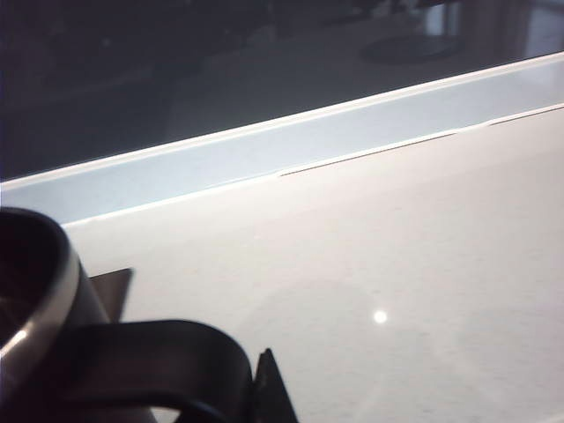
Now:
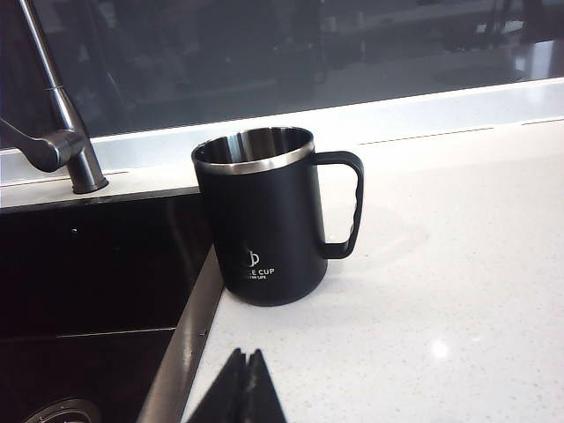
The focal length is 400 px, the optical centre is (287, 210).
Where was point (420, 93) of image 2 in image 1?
[353, 97]
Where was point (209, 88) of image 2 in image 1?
[40, 120]
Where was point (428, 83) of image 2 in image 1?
[362, 82]
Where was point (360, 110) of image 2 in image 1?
[277, 129]
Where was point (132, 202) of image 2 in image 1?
out of view
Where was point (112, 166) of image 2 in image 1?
out of view
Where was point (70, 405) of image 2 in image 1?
out of view
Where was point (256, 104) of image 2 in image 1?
[122, 135]
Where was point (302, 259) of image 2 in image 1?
out of view
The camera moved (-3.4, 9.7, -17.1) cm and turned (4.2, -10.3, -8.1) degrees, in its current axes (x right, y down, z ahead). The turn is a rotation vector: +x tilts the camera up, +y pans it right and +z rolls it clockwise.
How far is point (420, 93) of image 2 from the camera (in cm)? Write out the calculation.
Match in image 1: (353, 97)
Lens distortion: small
Corrected for the turn = (353, 97) rotated by (-4.2, 10.3, 8.1) degrees = (442, 139)
Disparity in y = 139 - 93 = 46 px
Pixels from centre = 139 - 210 = -71 px
Depth = (focal length * move down - pixels from centre * move ahead) / disparity = (400 * 9.7 - (-71) * (-17.1)) / 46 = (3880 - 1214.1) / 46 = 2665.9 / 46 = 58.0 cm
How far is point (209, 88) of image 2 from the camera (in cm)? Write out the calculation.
Match in image 1: (40, 120)
Lens distortion: small
Corrected for the turn = (40, 120) rotated by (-4.2, 10.3, 8.1) degrees = (144, 131)
Disparity in x = 144 - 209 = -65 px
Pixels from centre = 144 - 287 = -143 px
Depth = (focal length * move right - pixels from centre * move ahead) / disparity = (400 * (-3.4) - (-143) * (-17.1)) / (-65) = (-1360 - 2445.3) / (-65) = -3805.3 / (-65) = 58.5 cm
